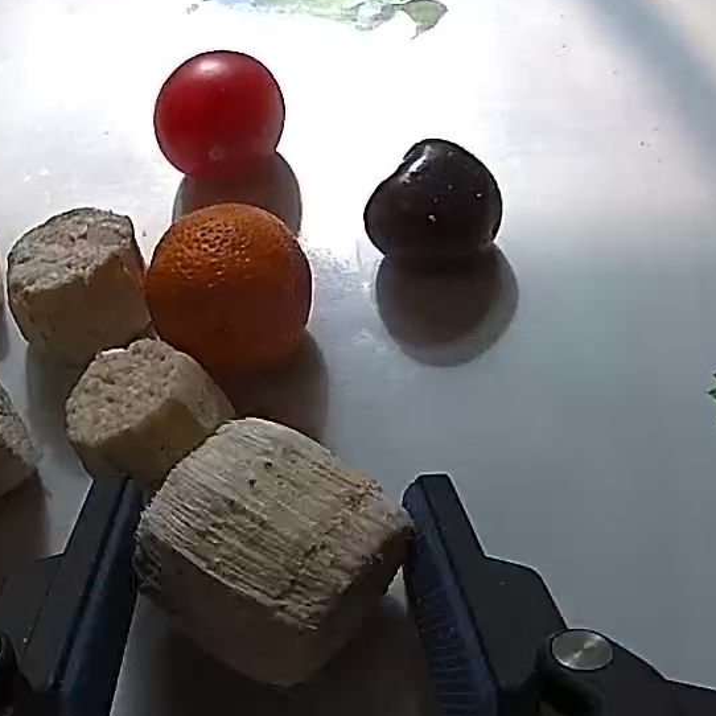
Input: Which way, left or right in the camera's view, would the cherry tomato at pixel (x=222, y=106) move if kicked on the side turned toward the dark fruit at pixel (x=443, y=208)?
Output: left
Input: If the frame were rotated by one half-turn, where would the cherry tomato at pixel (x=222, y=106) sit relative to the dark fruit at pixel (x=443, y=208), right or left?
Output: right
